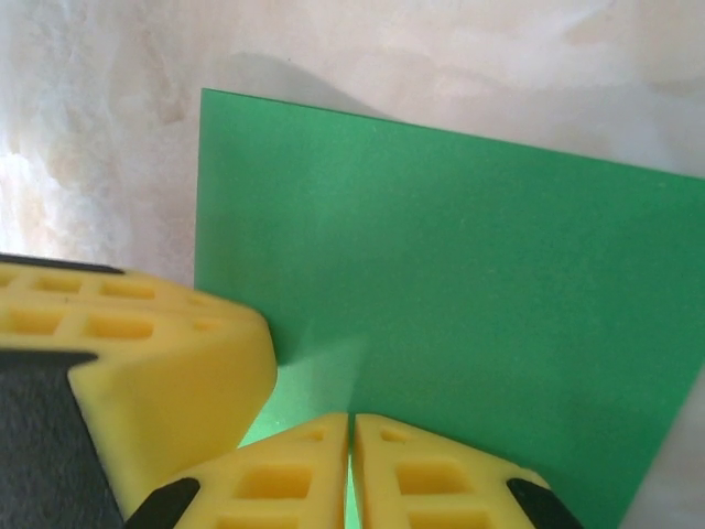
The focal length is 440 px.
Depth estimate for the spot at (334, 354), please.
91 mm
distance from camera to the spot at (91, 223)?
145 mm
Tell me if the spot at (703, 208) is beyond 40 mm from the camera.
yes
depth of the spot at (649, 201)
55 mm
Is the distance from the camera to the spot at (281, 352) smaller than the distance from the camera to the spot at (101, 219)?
yes
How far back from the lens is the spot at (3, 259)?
96 mm
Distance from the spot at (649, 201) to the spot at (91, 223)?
156 mm
